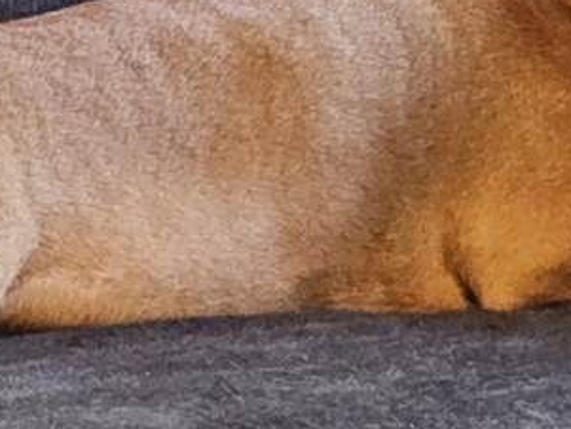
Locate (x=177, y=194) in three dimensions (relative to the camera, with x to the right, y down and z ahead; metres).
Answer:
(-0.09, -0.02, 1.85)

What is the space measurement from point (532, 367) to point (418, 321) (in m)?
0.19

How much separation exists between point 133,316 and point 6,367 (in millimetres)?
172

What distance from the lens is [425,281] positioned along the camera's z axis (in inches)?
78.3

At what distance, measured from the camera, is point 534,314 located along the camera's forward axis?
1.95 m

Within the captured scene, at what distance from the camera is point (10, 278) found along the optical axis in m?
1.76

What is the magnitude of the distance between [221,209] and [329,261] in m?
0.12

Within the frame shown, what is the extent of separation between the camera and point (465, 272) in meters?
2.00

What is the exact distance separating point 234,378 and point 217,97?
1.03ft

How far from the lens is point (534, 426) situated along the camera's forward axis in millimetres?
1570

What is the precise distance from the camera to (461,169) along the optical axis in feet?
6.53

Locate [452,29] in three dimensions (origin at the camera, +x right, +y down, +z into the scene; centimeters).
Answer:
(15, -17, 202)

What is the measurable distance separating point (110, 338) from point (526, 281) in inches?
15.9

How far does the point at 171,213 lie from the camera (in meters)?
1.85

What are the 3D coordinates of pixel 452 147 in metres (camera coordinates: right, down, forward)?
(0.15, -0.06, 1.99)

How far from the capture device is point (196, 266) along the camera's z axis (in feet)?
6.13

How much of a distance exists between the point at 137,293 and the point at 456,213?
320 mm

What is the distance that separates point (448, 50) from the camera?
2.00m
